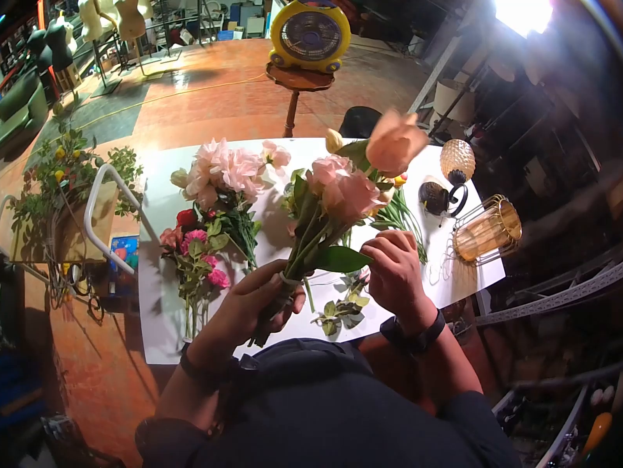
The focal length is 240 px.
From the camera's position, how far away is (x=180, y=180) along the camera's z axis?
21.72 inches

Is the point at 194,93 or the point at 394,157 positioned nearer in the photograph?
the point at 394,157

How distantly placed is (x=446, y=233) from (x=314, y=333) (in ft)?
2.015

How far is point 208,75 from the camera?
1.924 meters

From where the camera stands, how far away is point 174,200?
25.90 inches

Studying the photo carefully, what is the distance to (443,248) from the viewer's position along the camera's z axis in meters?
0.795

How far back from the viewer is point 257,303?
0.251m

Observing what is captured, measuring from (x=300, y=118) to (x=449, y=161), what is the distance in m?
1.495

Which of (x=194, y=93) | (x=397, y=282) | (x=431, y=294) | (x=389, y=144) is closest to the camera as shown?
(x=389, y=144)

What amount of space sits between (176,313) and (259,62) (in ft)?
8.671

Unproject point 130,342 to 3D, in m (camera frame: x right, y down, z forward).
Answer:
(-1.038, 0.642, 0.988)

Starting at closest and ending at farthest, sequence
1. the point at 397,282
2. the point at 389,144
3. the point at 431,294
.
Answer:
the point at 389,144 → the point at 397,282 → the point at 431,294

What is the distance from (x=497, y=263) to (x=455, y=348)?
0.846 m

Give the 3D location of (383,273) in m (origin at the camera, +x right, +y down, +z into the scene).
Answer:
(0.087, 0.047, 0.278)

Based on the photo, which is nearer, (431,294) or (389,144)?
(389,144)

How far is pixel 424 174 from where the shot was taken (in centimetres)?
92.6

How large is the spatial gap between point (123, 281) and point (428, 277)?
1.090m

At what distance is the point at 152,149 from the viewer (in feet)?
5.185

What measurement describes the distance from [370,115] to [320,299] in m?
1.588

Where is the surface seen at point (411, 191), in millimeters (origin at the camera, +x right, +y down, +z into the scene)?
(393, -163, 872)

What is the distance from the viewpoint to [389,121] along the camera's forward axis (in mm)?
173

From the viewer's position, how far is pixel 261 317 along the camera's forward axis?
0.259 meters
